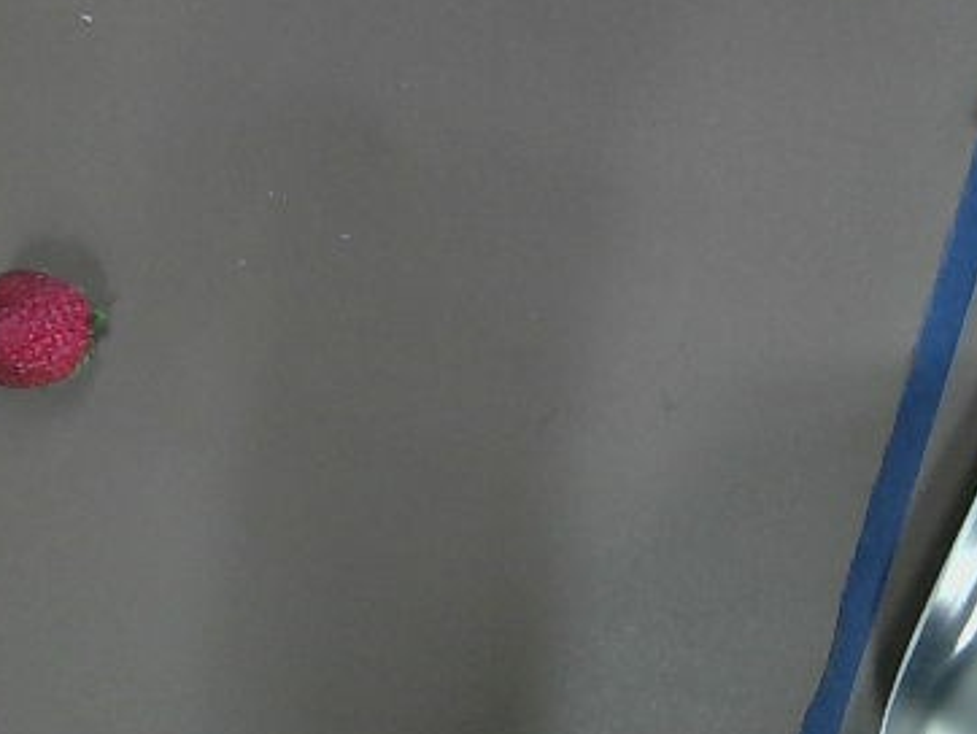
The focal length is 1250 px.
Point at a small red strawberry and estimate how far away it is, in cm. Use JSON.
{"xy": [33, 330], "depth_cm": 32.1}
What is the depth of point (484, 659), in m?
0.338
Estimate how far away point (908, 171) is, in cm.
32.0
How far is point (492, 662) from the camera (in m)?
0.338
